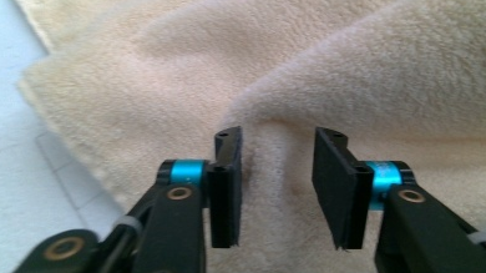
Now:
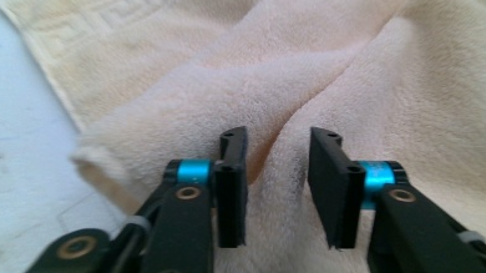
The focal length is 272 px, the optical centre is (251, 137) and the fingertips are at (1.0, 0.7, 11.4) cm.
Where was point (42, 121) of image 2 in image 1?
[23, 59]
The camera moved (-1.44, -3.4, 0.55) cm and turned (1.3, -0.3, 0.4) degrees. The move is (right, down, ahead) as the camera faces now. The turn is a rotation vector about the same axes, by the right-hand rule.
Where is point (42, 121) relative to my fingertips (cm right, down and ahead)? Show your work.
In image 1: (23, 59)
Lens distortion: small
With the camera's turn undone = (23, 59) rotated by (-1.3, 0.3, -0.4) degrees = (26, 68)
Disparity in y = 68 - 121 = -53 px
Pixels from centre = 68 - 137 = -69 px
Depth = (focal length * move down - pixels from centre * move ahead) / disparity = (272 * (-3.4) - (-69) * 0.55) / (-53) = (-924.8 - (-37.95)) / (-53) = -886.85 / (-53) = 16.7 cm
Right of the camera ~ -13.0 cm
Down from the camera ~ -1.0 cm
From the fingertips = (right, down, depth) - fingertips = (-13.0, -1.0, 16.7) - (1.0, 0.7, 11.4) = (-14.0, -1.7, 5.3) cm
If I closed now, would that point be between the fingertips? no
